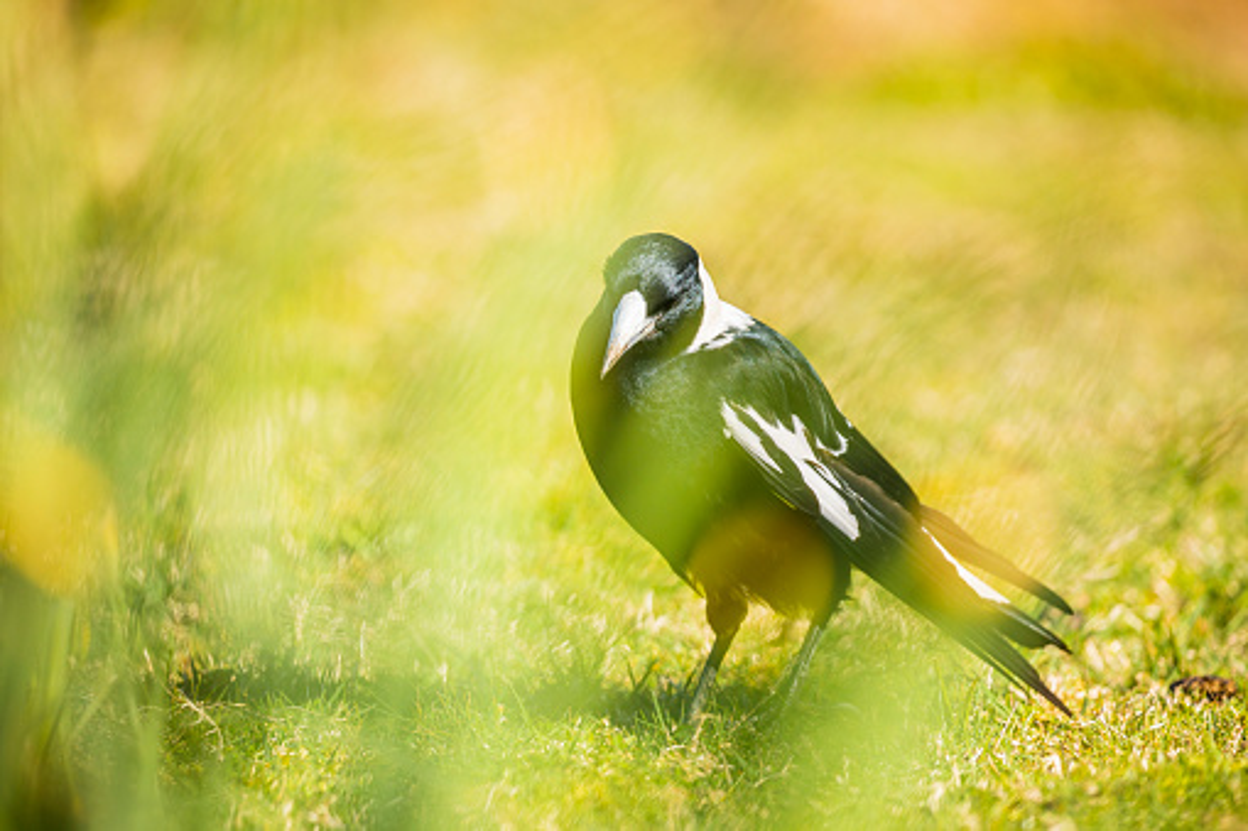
Where along the depth axis is the magpie bird, counting from the camera in inches? No need to be exact. Digits only. 36
